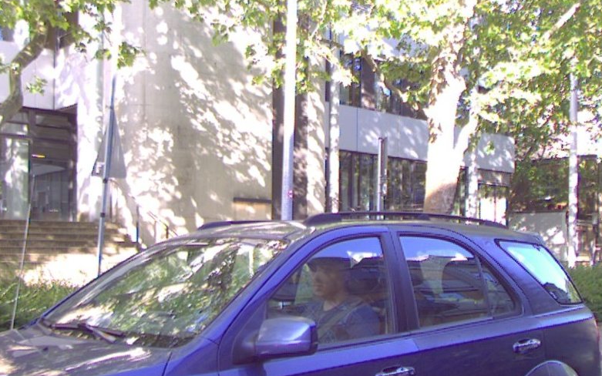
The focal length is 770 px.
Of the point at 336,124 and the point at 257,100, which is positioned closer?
the point at 257,100

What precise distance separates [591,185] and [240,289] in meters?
44.4

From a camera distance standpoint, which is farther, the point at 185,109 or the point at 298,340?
the point at 185,109

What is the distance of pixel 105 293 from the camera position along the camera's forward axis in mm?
3666

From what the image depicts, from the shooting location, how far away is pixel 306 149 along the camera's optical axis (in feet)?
72.5

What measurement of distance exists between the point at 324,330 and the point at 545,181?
40190mm

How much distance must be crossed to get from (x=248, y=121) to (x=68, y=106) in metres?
5.69

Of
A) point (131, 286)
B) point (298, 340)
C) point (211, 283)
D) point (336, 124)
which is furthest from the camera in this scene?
point (336, 124)

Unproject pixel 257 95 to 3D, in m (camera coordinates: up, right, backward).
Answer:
(2.39, -1.22, -20.98)

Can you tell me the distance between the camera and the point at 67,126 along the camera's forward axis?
22614 millimetres

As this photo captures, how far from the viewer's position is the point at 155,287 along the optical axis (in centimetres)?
334

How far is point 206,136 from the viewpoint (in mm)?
19767

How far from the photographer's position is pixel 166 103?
1920cm

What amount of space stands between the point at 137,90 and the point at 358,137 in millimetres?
13133

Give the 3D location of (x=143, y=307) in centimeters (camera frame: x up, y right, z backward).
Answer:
(-51, -70, -335)

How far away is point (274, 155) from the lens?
2139 centimetres

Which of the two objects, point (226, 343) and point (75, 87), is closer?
point (226, 343)

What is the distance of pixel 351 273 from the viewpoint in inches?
151

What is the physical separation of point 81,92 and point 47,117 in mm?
7009

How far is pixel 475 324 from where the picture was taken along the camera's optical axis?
3802mm

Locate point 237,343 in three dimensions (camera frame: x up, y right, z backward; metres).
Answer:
(-0.90, -0.38, -4.51)

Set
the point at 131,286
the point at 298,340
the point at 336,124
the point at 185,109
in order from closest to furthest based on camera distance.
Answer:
the point at 131,286 < the point at 298,340 < the point at 185,109 < the point at 336,124

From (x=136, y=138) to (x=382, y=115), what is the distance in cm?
1467
